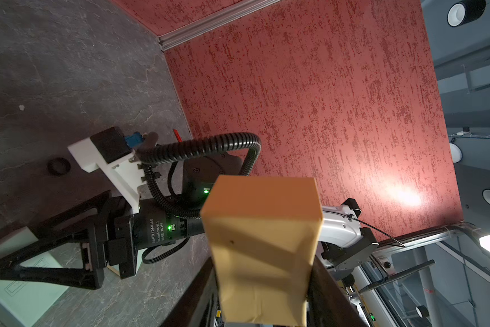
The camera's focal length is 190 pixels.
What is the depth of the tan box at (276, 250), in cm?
7.9
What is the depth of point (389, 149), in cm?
75.6
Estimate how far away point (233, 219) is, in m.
0.07
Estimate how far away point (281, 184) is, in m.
0.09
